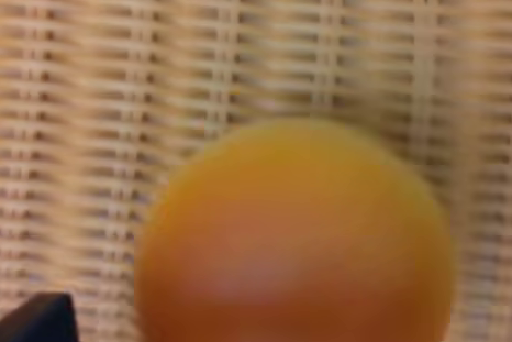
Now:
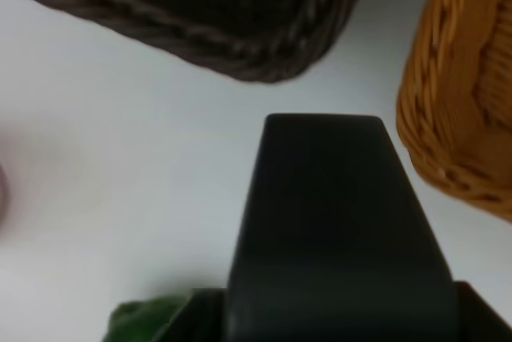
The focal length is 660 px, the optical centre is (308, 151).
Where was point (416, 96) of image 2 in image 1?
out of view
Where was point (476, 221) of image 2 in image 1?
out of view
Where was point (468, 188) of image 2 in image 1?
out of view
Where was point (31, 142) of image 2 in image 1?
out of view
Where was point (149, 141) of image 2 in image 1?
out of view
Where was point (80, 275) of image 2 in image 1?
out of view
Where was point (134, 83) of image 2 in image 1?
out of view
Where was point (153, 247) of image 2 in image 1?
out of view
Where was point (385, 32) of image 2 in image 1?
out of view
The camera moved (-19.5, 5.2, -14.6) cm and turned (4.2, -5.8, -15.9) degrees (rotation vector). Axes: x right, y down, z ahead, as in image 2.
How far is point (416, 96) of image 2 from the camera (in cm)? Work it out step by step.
Same point in image 1: out of view, so can't triangulate
Estimated depth ≈ 27.2 cm
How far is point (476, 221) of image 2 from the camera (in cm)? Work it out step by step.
Same point in image 1: out of view, so can't triangulate
Estimated depth ≈ 34.5 cm
